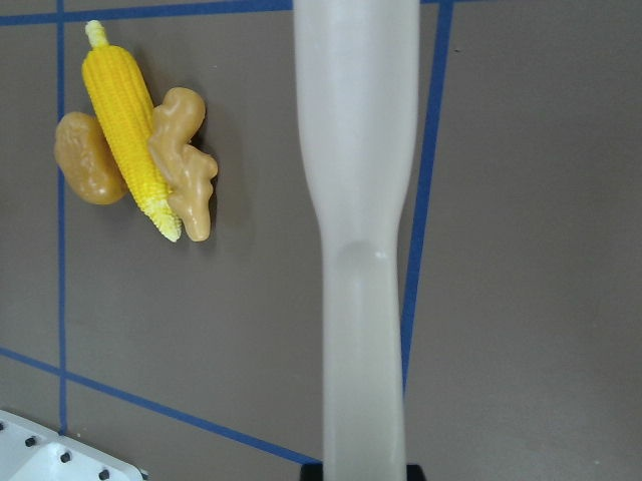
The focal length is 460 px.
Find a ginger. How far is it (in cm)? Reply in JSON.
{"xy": [188, 169], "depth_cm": 39.5}
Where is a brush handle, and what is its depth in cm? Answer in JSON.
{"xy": [357, 45], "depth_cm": 13.1}
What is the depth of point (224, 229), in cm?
42.8
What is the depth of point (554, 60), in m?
0.307
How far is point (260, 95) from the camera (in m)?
0.395
